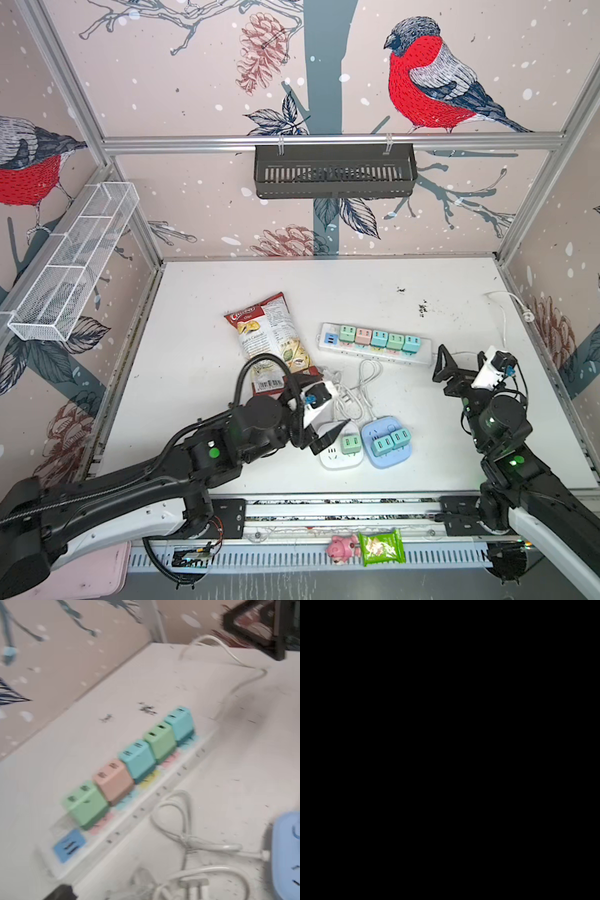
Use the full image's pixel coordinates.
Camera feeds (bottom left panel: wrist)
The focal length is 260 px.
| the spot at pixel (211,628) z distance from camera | 73.5 centimeters |
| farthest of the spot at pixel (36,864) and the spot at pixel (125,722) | The spot at pixel (125,722) |
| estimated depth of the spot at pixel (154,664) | 72.9 centimeters |
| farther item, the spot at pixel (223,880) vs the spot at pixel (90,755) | The spot at pixel (90,755) |
